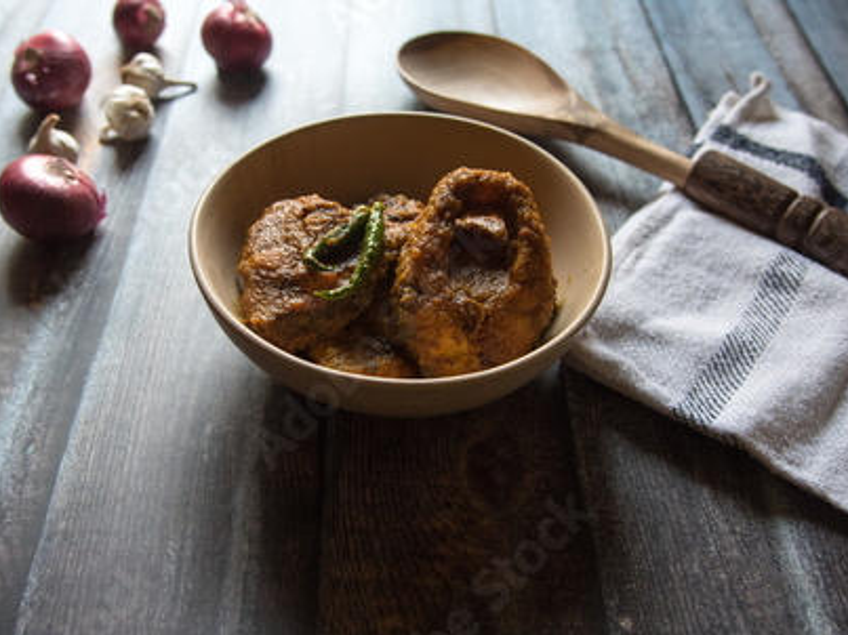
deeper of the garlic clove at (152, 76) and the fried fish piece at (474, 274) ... garlic clove
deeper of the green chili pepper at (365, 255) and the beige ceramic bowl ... beige ceramic bowl
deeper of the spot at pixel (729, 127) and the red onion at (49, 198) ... spot at pixel (729, 127)
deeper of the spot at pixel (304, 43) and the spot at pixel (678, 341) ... spot at pixel (304, 43)
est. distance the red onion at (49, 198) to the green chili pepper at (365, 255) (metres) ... 0.16
